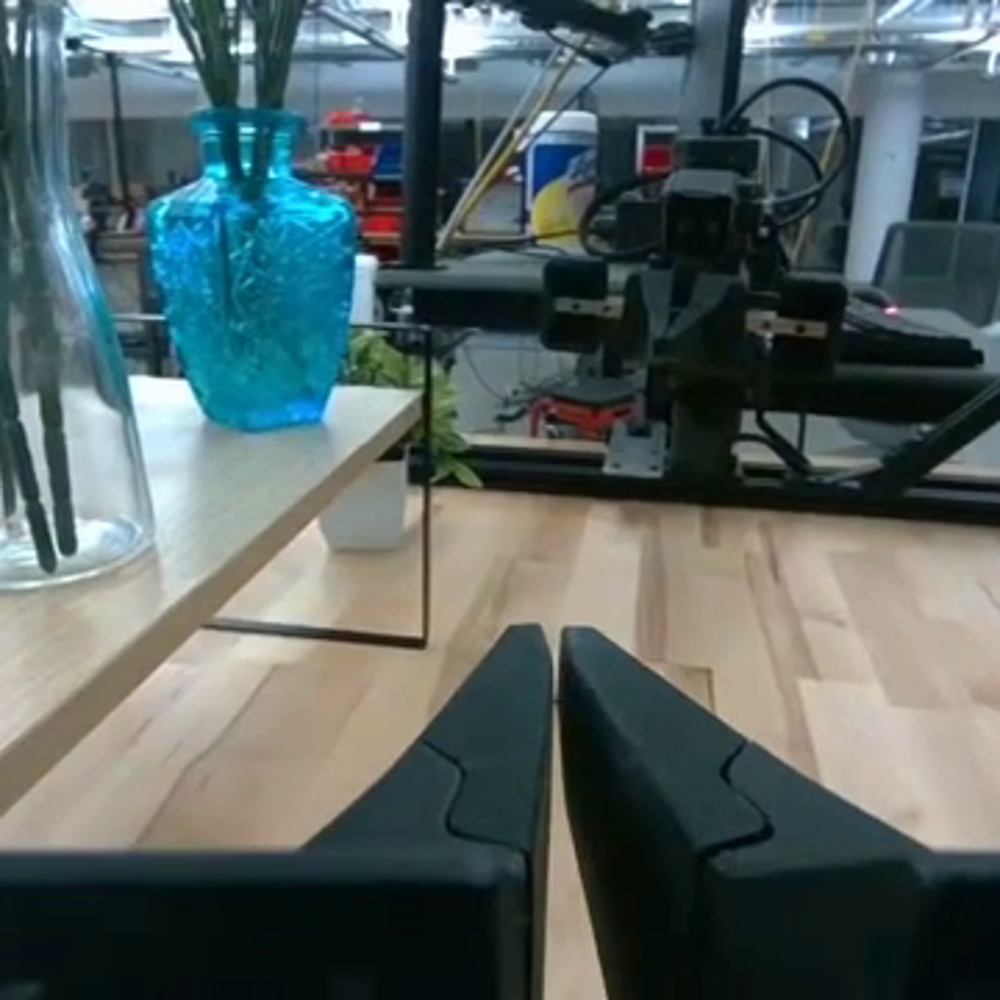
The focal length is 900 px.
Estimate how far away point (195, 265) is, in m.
0.369
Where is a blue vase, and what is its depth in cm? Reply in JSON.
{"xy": [251, 234], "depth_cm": 36.8}
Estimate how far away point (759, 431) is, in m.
0.701
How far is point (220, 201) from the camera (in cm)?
37.1
